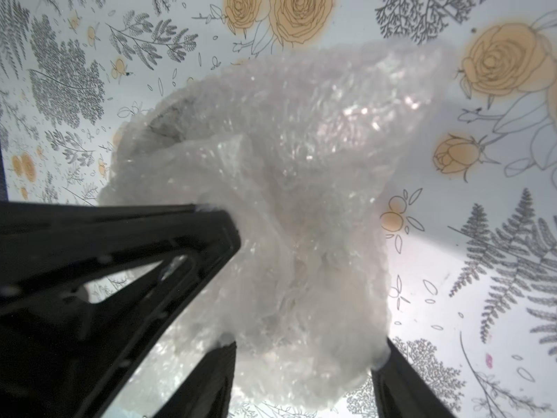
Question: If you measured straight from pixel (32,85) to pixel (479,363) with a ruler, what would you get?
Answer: about 50.3 cm

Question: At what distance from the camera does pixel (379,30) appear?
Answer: about 11.5 cm

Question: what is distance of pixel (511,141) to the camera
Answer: about 9.6 cm

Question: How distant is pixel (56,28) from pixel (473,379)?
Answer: about 45.0 cm

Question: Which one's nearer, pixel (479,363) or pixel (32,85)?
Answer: pixel (479,363)

